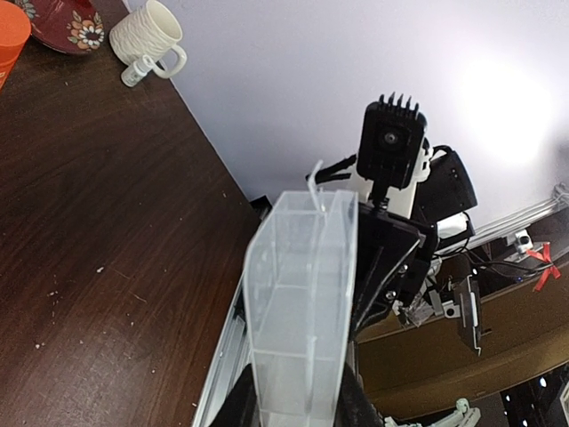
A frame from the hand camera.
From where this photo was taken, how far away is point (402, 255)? Around 16 cm
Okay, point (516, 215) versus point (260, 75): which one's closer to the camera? Point (260, 75)
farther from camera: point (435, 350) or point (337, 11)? Point (435, 350)
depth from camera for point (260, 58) Around 52 cm
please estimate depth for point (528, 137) Around 52 cm
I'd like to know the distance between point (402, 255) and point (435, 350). Around 284 cm
